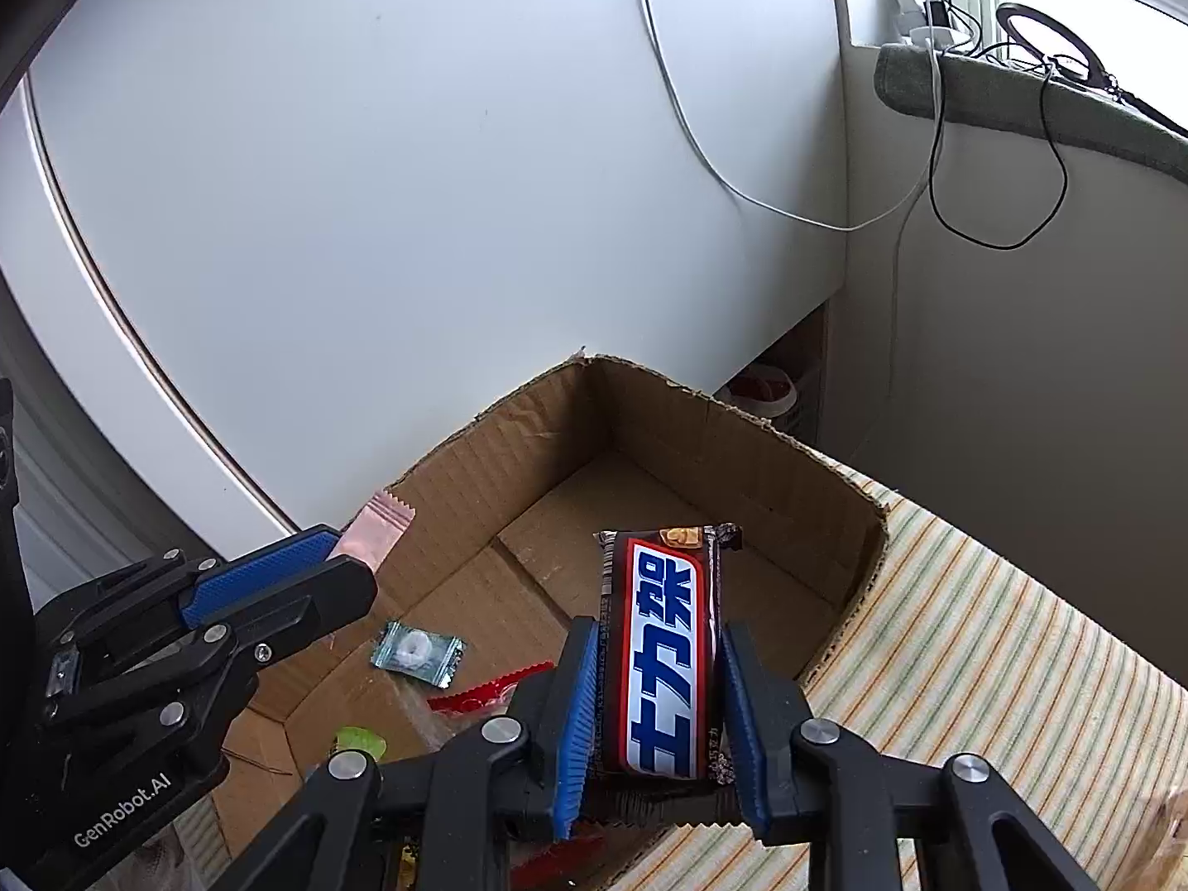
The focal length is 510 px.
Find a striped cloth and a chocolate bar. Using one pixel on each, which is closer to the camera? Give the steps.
Striped cloth: at (960, 656), depth ~ 17.4 cm
Chocolate bar: at (661, 716), depth ~ 9.9 cm
Comparison: 9.9 < 17.4
Closer: chocolate bar
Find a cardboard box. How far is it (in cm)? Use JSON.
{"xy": [597, 443], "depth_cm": 26.6}
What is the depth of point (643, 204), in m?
0.312
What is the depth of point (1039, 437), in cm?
47.0
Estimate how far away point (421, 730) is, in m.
0.189
